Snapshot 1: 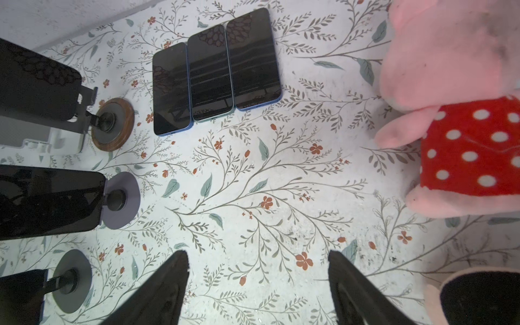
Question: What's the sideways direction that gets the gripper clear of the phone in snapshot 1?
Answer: right

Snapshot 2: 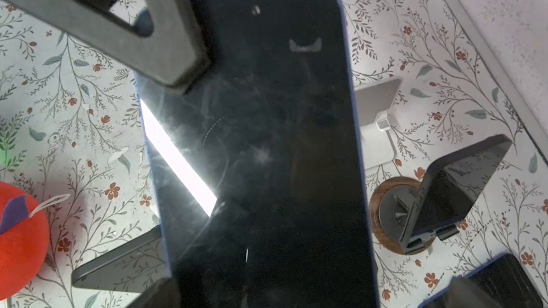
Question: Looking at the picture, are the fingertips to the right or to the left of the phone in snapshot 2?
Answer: left

